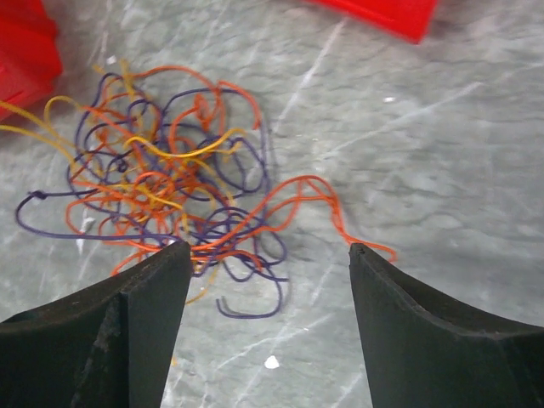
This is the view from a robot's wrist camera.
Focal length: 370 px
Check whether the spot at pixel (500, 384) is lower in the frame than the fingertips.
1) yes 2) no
1) yes
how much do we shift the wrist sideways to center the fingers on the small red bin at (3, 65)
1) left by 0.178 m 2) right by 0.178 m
1) left by 0.178 m
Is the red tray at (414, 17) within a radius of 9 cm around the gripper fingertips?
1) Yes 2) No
2) No
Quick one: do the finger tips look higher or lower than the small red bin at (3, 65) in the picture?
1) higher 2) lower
2) lower
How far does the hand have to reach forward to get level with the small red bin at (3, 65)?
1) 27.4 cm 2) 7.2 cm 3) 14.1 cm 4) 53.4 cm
3) 14.1 cm
